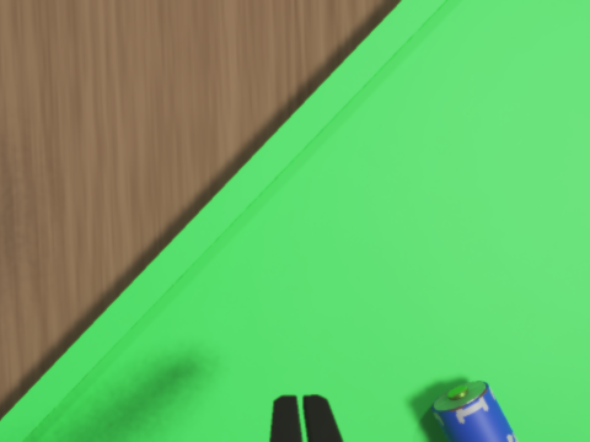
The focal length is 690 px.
Question: Checking: how far is the spot at (475, 112) from my camera right now?
(A) 31 cm
(B) 17 cm
Answer: B

Question: Need depth of the spot at (180, 108) from the camera.
(A) 17 cm
(B) 3 cm
(C) 9 cm
(D) 5 cm
Answer: A

Question: Give the 3D distance separating the spot at (357, 440) and the spot at (353, 91).
(A) 8 cm
(B) 13 cm
Answer: A

